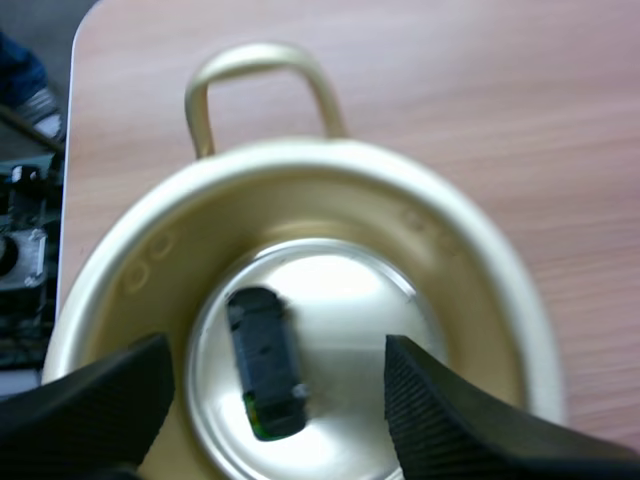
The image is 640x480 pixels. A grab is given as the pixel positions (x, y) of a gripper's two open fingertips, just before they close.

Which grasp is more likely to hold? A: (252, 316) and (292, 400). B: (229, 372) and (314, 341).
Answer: B

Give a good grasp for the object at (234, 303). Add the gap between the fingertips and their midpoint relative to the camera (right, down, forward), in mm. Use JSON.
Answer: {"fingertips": [[223, 371], [320, 341]], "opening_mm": 48, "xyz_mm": [-24, 53, 183]}

